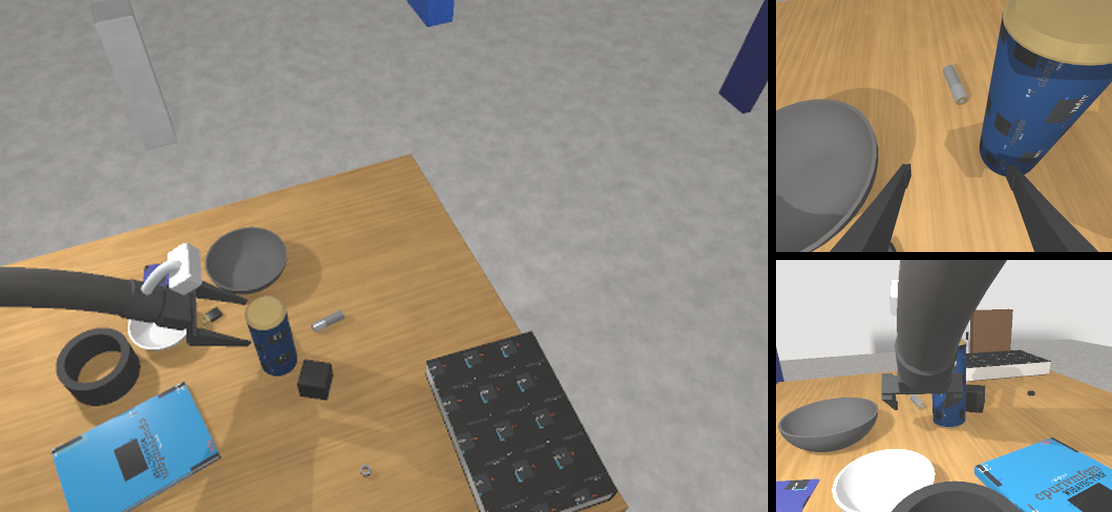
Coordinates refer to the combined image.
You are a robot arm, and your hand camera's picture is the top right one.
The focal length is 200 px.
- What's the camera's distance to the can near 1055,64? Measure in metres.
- Roughly 0.070 m from the viewpoint.
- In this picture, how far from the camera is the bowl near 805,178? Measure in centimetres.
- The bowl near 805,178 sits about 18.7 cm away.
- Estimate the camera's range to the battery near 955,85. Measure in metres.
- It's about 0.219 m away.
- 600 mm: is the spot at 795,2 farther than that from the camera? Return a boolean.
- False
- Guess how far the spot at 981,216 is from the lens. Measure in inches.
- Its depth is about 6.4 in.
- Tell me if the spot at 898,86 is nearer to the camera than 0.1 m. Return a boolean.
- False
